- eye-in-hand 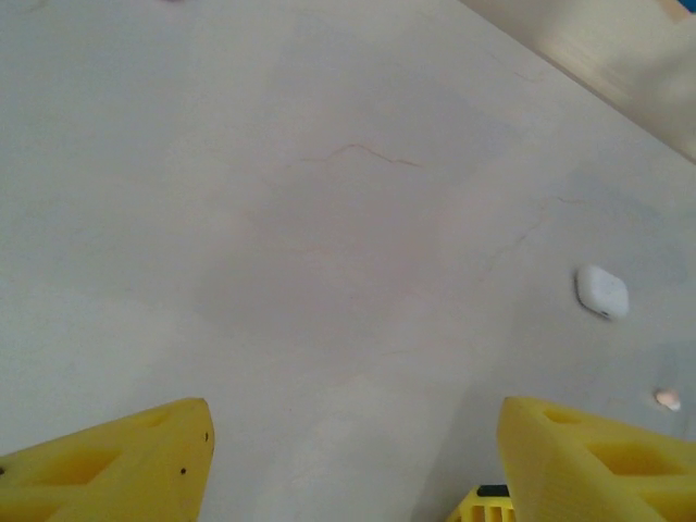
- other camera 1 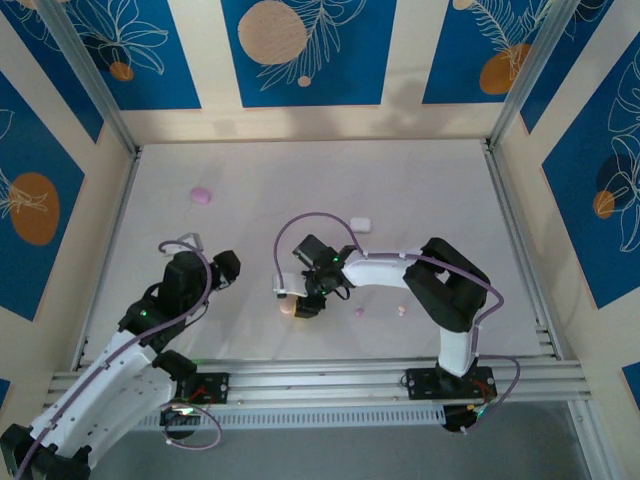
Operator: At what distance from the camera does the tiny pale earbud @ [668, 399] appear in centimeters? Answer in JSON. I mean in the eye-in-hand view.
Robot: {"result_cm": 41.5}
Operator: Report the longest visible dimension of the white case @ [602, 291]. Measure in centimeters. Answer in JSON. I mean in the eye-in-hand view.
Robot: {"result_cm": 6.0}
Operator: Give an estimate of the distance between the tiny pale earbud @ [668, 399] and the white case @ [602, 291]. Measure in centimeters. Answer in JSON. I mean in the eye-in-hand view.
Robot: {"result_cm": 13.0}
